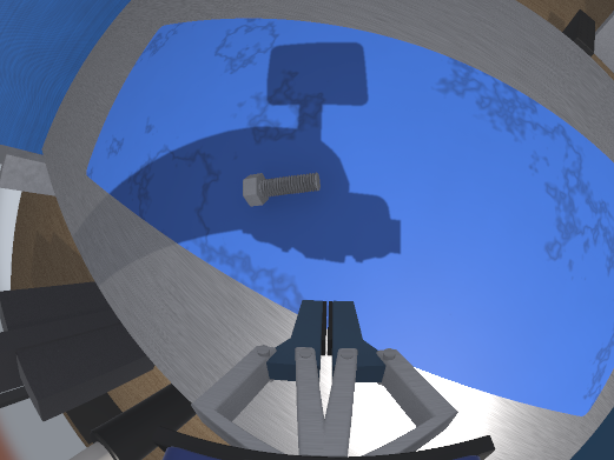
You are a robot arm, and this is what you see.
| the bolt @ (279,186) depth estimate | 15.7 centimeters |
| camera depth of the spot at (530,258) | 12.6 centimeters |
| the spot at (138,238) / the bolt @ (279,186) distance | 15.5 centimeters |
| depth to the spot at (464,434) | 12.7 centimeters |
| the spot at (114,153) depth beyond the spot at (343,17) | 5.8 centimeters |
